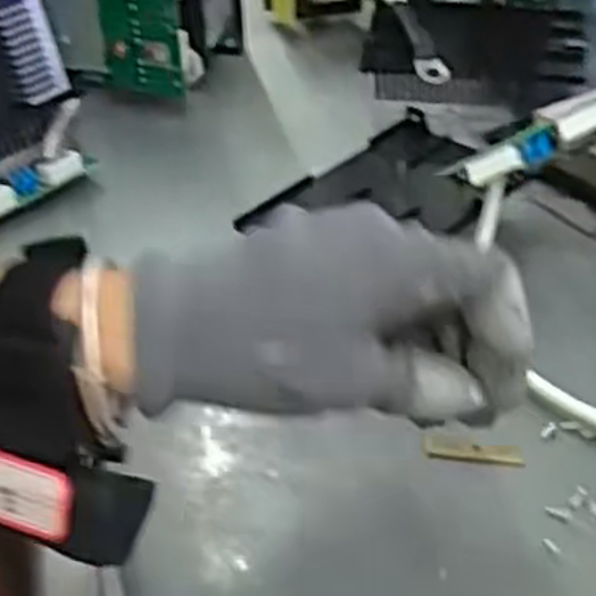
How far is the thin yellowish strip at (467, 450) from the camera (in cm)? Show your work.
Endpoints: (422, 445), (522, 458)
Physical span ≈ 4.0 cm
Span in the image = √((522 - 422)² + (458 - 445)²) = 101 px
Focal length ≈ 1010 px
Distance = focal length × physical span / span in the image = 1010 × 4.0 / 101 = 40.0 cm
